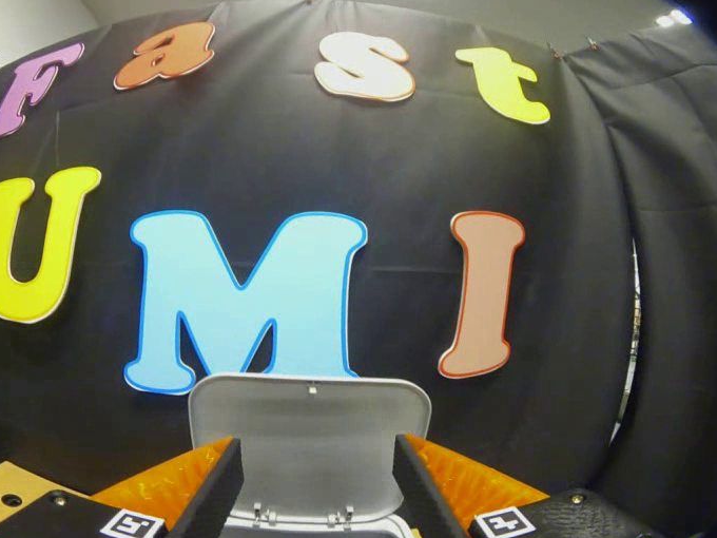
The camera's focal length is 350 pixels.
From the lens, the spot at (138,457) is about 38cm away.
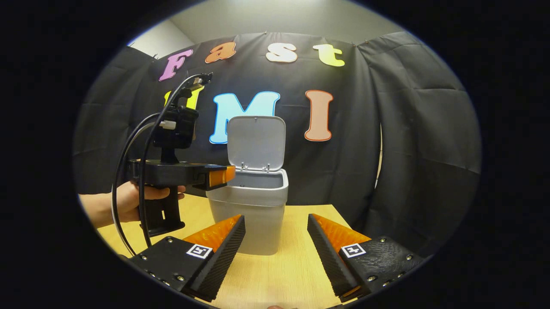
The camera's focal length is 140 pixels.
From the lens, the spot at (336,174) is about 72cm away.
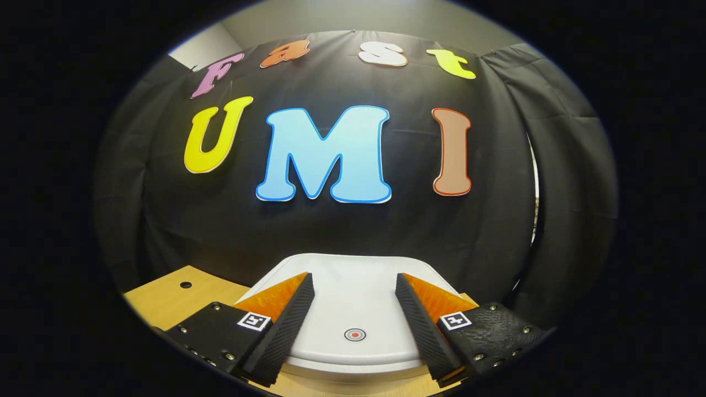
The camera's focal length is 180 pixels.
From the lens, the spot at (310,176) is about 41cm away.
